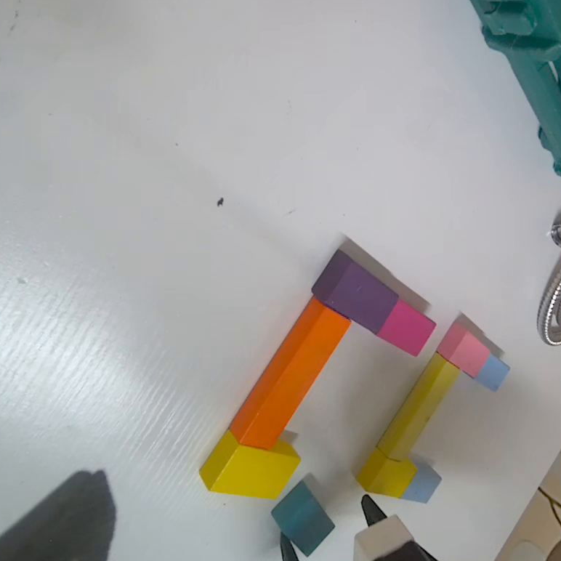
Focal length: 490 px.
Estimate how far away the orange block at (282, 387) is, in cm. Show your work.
Physical size ~ 8.8 cm
Opposite edges: (246, 444), (332, 310)
Size in pixels = sqrt((332 - 246)**2 + (444 - 310)**2) = 159 px
Distance = focal length * physical size / size in pixels = 490 * 8.8 / 159 = 27.1 cm
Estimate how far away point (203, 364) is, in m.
0.259
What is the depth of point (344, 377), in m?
0.342
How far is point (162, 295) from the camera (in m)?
0.229
